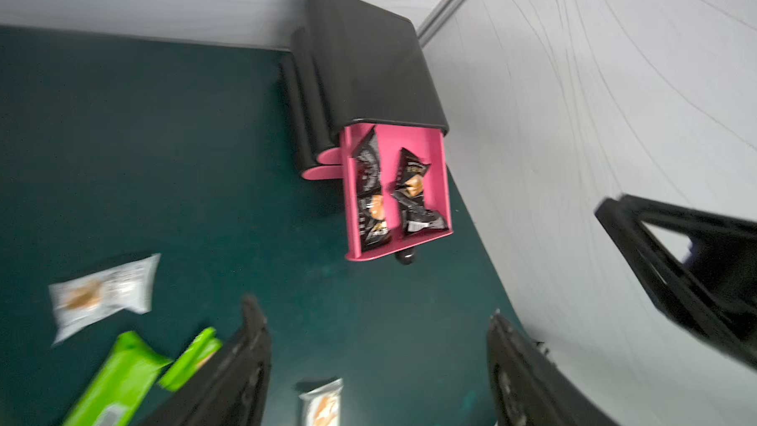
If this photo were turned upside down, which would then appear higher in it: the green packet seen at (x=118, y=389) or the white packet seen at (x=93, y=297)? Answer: The green packet
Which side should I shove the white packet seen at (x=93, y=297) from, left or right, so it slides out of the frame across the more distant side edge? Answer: Left
